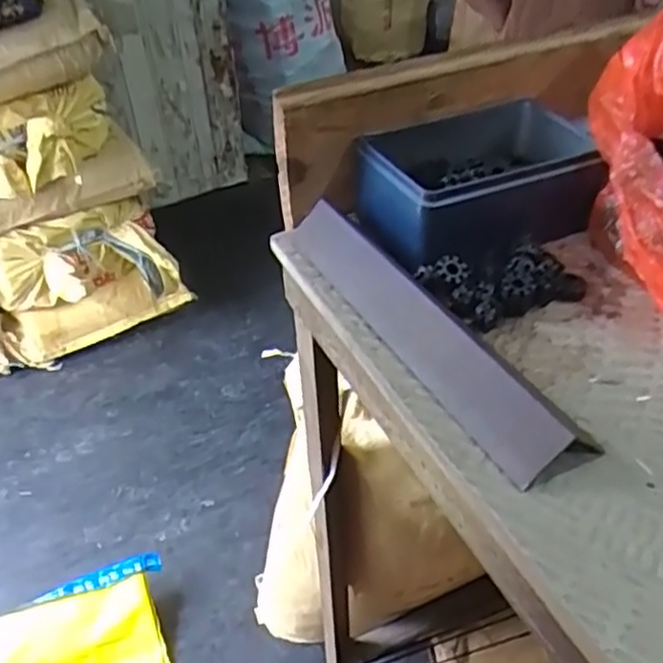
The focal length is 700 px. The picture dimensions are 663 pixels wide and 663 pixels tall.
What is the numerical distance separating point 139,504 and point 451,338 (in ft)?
3.649

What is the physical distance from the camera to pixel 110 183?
1.525 m

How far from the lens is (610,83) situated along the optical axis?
1.503 ft

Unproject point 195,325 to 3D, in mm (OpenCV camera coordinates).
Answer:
(-335, -15, 1718)

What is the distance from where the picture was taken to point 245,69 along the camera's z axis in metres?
2.274

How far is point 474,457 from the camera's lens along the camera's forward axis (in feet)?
1.093

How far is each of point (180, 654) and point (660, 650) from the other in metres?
0.987

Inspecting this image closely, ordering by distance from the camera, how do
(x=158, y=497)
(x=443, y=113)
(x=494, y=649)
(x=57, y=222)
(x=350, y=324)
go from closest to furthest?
1. (x=350, y=324)
2. (x=443, y=113)
3. (x=494, y=649)
4. (x=158, y=497)
5. (x=57, y=222)

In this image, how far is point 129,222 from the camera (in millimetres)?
1622

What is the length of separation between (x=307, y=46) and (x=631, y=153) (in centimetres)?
193.6

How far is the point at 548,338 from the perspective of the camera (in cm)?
40.2

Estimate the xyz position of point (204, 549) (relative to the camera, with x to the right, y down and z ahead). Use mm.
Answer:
(-223, 385, 1230)

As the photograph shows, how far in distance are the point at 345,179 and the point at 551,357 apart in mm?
190

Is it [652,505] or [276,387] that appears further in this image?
[276,387]

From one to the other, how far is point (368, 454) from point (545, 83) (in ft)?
1.165

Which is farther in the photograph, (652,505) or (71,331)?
(71,331)

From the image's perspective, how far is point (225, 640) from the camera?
1.092m

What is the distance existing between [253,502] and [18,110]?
931mm

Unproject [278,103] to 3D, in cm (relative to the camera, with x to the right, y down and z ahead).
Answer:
(-3.3, -14.1, 43.1)

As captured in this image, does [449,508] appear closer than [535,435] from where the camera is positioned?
No

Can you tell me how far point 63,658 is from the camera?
1069mm

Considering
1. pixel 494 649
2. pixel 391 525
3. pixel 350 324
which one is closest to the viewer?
pixel 350 324

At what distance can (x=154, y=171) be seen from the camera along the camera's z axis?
152.2cm
